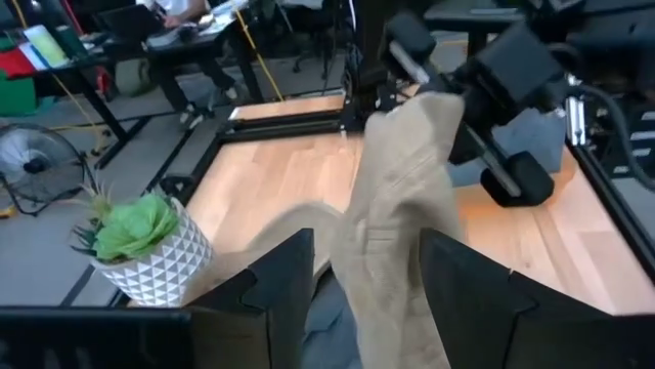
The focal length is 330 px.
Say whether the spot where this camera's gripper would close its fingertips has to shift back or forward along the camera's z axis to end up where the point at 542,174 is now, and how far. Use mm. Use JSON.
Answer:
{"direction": "forward", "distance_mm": 147}

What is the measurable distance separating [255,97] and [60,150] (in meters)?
1.384

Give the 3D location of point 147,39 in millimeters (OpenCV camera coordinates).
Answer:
(-1089, -884, 1959)

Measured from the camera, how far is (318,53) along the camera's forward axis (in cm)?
337.3

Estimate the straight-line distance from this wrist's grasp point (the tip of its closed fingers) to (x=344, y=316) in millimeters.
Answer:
273

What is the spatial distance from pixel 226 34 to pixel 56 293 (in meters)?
1.725

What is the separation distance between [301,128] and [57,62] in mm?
2241

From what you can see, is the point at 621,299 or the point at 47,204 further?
the point at 47,204

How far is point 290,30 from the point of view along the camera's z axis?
3.374 m

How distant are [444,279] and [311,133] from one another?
70.9 cm

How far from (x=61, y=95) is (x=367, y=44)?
15.605 ft

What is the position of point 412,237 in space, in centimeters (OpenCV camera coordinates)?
(3.2, 1.9, 13.1)

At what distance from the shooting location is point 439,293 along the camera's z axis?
0.088 meters

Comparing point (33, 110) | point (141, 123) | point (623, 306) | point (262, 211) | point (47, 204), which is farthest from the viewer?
point (33, 110)

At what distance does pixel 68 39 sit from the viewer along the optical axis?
2097mm

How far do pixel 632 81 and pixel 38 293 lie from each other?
2.492 m

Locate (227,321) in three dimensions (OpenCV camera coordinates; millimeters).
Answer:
(-16, 20, 50)

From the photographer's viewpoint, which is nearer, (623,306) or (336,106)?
(623,306)

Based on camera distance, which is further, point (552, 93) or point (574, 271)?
point (574, 271)

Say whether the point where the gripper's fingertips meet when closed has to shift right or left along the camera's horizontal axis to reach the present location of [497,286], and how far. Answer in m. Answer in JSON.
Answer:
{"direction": "right", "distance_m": 0.024}

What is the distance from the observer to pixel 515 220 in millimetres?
487

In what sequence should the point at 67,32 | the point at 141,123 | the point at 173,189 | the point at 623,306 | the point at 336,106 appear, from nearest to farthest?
the point at 623,306 → the point at 173,189 → the point at 336,106 → the point at 67,32 → the point at 141,123

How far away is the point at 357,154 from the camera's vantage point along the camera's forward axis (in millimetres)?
684

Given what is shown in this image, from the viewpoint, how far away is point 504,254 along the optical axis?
0.451 metres

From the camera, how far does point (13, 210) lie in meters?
2.461

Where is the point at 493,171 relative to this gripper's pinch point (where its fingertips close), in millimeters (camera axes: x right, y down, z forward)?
(129, -33, 172)

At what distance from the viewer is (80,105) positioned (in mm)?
3500
